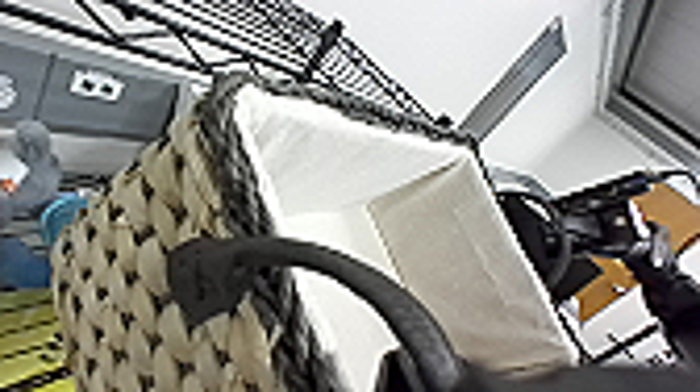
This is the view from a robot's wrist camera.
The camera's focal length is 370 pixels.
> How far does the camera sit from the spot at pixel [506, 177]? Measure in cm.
326.5 centimetres
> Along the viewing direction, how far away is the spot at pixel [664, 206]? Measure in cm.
319.3 centimetres
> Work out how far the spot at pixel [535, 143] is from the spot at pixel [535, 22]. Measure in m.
1.969 metres
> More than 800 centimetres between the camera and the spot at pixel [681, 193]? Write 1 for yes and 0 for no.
0
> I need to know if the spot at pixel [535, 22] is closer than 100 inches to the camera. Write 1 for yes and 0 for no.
1
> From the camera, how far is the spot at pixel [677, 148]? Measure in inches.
130.0 inches
